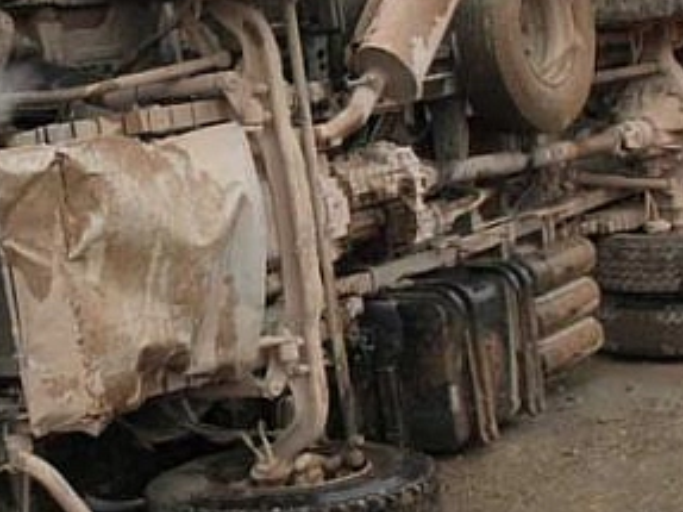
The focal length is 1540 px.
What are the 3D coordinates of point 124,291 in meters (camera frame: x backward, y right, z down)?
(-3.89, -0.55, 0.09)

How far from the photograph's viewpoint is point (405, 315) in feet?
17.6

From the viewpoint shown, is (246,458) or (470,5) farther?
(470,5)

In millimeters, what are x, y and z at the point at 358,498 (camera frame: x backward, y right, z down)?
(-4260, 42, 659)

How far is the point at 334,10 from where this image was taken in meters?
5.38

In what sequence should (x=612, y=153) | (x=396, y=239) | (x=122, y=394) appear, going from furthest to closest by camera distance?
(x=612, y=153), (x=396, y=239), (x=122, y=394)

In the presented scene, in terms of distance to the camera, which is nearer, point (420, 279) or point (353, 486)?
point (353, 486)

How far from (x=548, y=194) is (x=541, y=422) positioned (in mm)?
1224

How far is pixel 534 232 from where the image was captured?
6.59 metres

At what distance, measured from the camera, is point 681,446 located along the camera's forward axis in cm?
558

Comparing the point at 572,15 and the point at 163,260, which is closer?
the point at 163,260

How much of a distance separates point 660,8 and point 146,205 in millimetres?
3786

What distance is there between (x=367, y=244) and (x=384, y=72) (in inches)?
28.5

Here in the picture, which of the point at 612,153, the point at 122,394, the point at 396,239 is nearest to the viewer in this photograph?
the point at 122,394

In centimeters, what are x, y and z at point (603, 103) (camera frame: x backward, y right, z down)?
(-749, 124, -73)

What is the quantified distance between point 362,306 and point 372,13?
3.34 ft

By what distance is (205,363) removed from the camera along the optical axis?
4142 millimetres

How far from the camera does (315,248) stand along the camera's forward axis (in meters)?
4.48

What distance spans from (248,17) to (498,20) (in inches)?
61.1

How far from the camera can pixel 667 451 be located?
218 inches

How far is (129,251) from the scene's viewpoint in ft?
12.8

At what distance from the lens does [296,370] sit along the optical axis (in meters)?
4.41

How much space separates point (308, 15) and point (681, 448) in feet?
6.52
